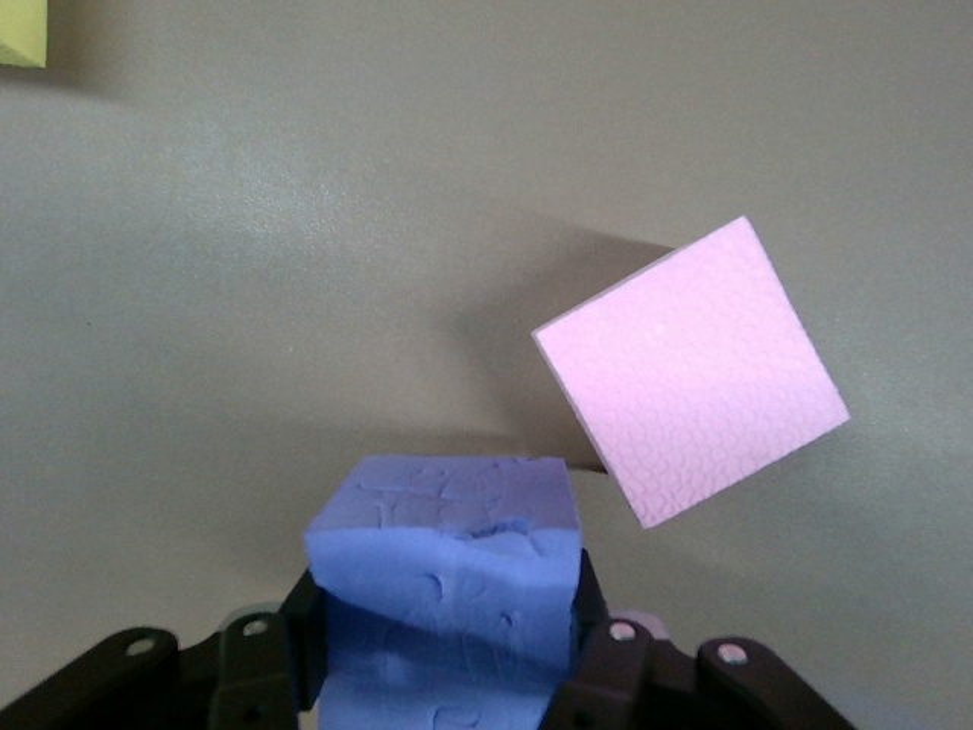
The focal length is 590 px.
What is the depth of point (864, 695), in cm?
21.7
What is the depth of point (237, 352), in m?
0.216
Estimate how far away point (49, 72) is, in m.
0.211
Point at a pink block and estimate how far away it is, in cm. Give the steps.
Location: (694, 379)
Endpoints: (588, 431), (795, 316)
Size in the image = √((795 − 588)² + (431 − 316)²) = 237 px
Physical size ≈ 6.0 cm
Distance from the camera = focal length × physical size ÷ size in the image = 590 × 6.0 ÷ 237 = 14.9 cm
